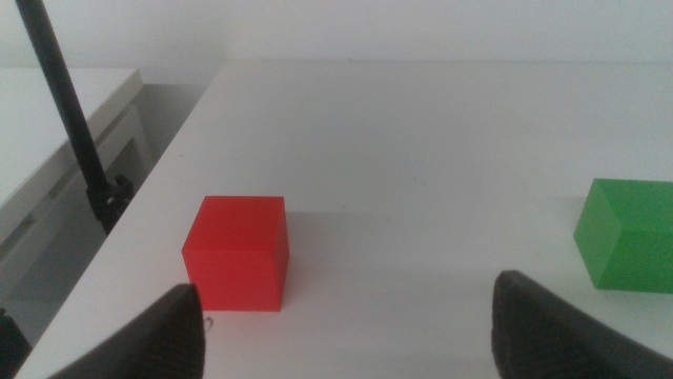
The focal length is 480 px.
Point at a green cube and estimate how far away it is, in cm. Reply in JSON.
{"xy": [628, 234], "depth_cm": 27.5}
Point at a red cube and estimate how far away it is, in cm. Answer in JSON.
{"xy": [237, 253], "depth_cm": 26.8}
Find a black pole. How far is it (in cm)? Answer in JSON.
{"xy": [67, 116], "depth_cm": 43.2}
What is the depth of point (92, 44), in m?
0.62
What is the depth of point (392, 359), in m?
0.27
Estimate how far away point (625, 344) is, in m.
0.08
